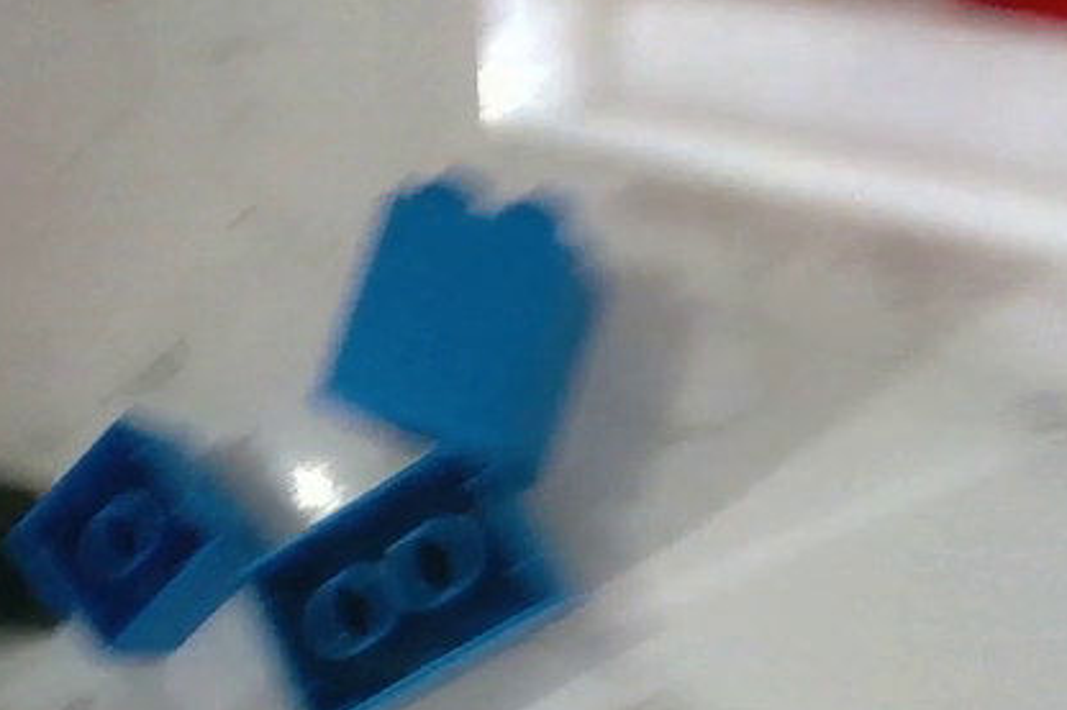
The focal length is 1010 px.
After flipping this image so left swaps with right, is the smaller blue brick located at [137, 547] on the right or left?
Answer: right
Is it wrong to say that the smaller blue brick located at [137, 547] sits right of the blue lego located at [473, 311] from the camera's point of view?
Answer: yes
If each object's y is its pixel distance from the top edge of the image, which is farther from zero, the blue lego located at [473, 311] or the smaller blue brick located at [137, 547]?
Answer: the smaller blue brick
